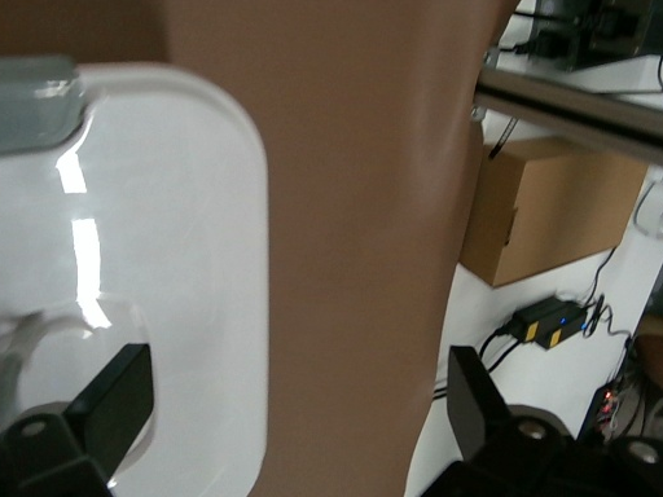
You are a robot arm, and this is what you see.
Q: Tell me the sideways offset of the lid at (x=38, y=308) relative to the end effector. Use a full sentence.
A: Centering the tool tip on the lid at (x=38, y=308) calls for a sideways translation of 5.4 in to the left.
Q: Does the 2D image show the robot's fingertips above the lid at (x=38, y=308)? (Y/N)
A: N.
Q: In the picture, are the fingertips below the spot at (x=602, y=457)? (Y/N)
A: N.
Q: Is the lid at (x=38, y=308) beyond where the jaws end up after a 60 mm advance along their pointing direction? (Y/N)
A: Y.
